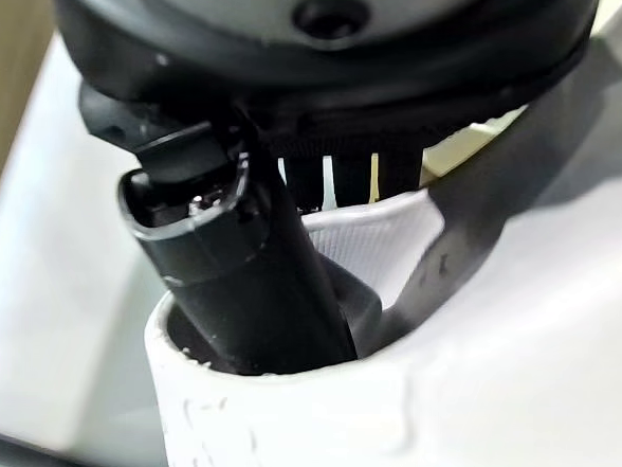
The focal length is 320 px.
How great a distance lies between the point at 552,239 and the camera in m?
0.068

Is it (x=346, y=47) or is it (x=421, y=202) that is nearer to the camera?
(x=346, y=47)

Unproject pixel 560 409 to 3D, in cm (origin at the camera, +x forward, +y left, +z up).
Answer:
(4.9, -3.9, -2.7)

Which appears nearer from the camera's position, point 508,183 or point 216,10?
point 216,10

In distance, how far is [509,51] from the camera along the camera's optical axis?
50 mm

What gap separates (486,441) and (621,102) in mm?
83

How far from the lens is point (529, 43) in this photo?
1.94 inches

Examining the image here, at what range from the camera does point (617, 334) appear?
0.176 ft

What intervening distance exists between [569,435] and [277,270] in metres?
0.054

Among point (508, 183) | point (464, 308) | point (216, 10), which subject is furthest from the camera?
point (508, 183)

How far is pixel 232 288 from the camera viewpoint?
0.202 feet

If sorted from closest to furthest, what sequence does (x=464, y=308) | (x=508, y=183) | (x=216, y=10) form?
(x=216, y=10) → (x=464, y=308) → (x=508, y=183)

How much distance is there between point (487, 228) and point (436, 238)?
0.013 metres

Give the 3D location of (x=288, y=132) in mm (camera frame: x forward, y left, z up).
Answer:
(61, 4, 19)

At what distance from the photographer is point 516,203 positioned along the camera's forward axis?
8.3 cm

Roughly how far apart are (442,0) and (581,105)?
0.215 ft

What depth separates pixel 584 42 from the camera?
0.053 meters

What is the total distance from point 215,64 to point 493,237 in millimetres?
77

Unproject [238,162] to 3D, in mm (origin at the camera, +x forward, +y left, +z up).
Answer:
(58, 13, 13)

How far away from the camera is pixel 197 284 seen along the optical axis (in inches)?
2.36

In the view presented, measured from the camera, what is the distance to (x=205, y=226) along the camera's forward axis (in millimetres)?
54

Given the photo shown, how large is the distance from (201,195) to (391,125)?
0.126ft
